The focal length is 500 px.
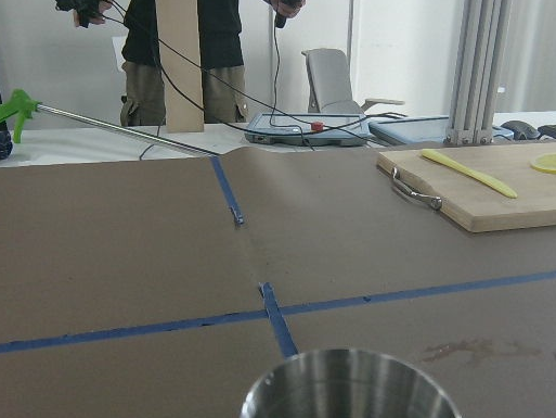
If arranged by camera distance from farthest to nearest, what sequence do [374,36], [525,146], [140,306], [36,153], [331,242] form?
[374,36] → [36,153] → [525,146] → [331,242] → [140,306]

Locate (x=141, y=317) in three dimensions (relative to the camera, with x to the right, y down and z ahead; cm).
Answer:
(-10.1, 8.0, 37.7)

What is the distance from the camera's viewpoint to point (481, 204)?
542mm

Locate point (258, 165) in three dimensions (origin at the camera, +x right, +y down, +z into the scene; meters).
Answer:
(-0.029, -0.065, 0.754)

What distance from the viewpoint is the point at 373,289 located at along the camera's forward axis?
16.27 inches

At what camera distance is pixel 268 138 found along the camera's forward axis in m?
1.17

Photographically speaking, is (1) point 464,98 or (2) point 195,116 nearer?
(1) point 464,98

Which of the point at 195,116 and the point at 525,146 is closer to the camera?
the point at 525,146

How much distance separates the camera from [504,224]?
514 mm

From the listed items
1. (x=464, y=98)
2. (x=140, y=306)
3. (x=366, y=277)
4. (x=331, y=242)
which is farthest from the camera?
(x=464, y=98)

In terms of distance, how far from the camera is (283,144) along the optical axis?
3.824 feet

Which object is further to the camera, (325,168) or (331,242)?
(325,168)

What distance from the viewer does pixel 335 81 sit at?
2.29m

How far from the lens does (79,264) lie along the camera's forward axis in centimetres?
45.5

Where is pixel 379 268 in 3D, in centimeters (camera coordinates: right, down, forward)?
(9.1, 5.4, 44.8)

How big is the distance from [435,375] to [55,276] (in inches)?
12.46

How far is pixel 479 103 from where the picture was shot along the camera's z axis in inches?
29.02

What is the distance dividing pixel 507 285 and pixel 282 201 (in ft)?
0.92

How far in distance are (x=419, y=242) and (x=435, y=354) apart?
0.595 ft

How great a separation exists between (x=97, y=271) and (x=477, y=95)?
58.0 cm

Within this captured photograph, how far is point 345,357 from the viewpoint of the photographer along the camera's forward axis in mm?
239

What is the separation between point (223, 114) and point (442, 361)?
55.95 inches

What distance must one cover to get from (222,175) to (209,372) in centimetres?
41.9
